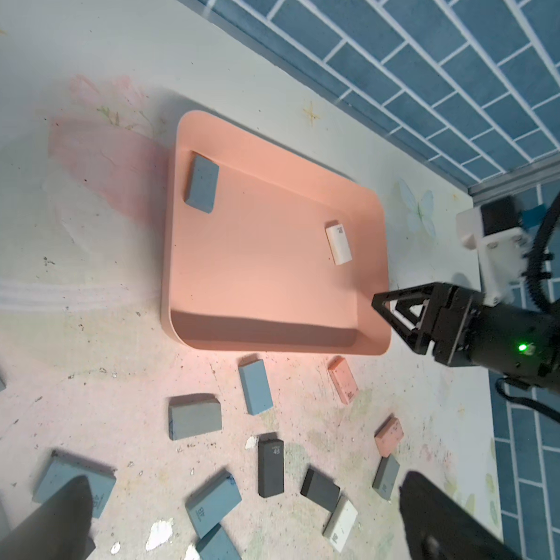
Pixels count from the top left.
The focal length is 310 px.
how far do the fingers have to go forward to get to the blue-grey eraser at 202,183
Approx. 24 cm
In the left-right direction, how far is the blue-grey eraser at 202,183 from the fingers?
4 cm left
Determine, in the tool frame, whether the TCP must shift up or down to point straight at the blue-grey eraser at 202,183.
Up
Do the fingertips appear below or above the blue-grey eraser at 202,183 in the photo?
Below
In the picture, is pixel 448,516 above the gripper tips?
No
